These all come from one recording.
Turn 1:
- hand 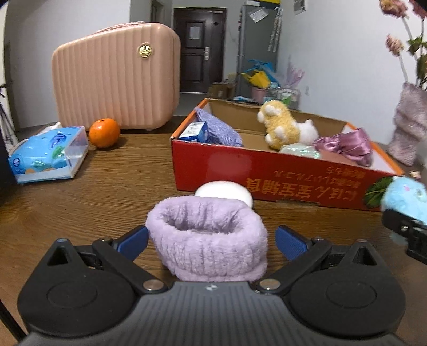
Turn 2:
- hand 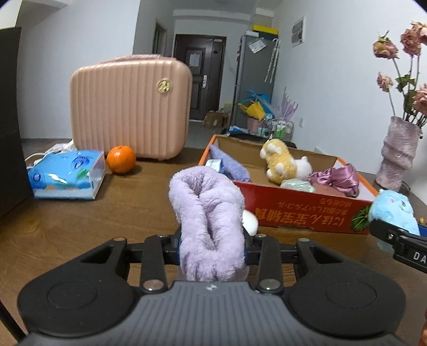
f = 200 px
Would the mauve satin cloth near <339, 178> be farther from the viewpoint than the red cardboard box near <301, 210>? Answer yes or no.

yes

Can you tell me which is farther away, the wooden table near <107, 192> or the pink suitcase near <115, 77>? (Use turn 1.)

the pink suitcase

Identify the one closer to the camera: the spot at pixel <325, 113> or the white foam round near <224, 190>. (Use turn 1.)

the white foam round near <224, 190>

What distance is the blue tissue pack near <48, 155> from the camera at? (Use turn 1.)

roughly 22.8 centimeters

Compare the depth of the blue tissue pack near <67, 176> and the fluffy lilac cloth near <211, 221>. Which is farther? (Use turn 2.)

the blue tissue pack

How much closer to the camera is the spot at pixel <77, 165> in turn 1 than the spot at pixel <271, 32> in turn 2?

207.3 centimeters

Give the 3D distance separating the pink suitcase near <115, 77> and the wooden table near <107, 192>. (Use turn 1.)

roughly 24.2 centimeters

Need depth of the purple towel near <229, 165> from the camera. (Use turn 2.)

roughly 32.4 centimeters

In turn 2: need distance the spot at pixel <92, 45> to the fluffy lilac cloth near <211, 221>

roughly 309.6 centimeters

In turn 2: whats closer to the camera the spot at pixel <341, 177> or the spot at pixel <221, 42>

the spot at pixel <341, 177>

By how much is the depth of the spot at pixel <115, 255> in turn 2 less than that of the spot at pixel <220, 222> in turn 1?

6.9 centimeters

